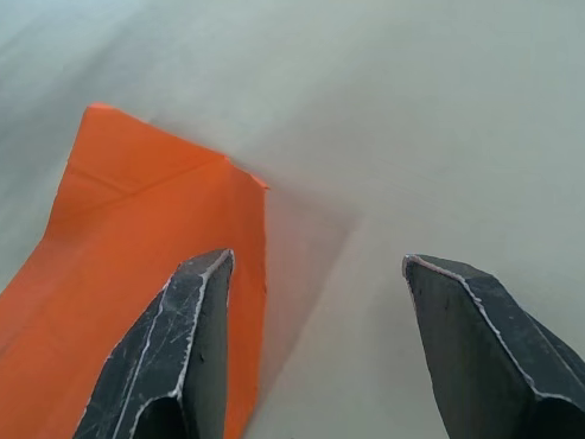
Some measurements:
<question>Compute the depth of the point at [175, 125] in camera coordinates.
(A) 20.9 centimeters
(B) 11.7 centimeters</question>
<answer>A</answer>
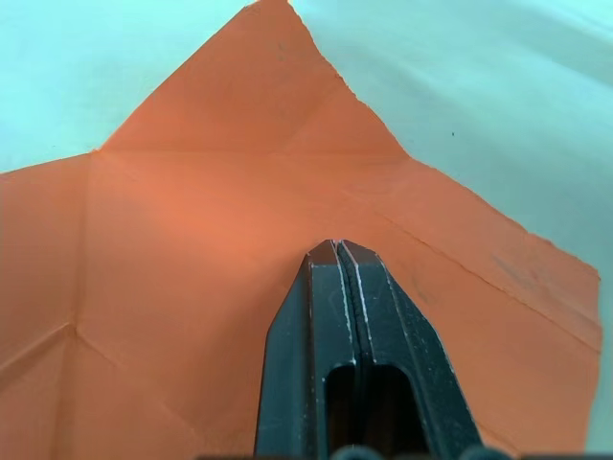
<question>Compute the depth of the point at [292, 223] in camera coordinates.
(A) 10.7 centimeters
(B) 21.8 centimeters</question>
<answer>A</answer>
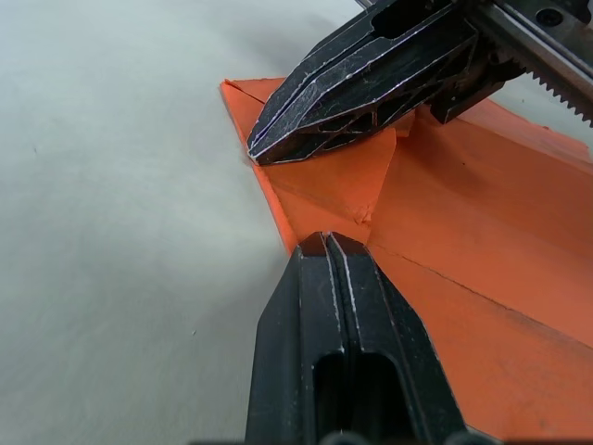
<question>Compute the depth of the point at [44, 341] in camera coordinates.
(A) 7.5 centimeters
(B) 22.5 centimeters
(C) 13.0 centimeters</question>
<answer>A</answer>
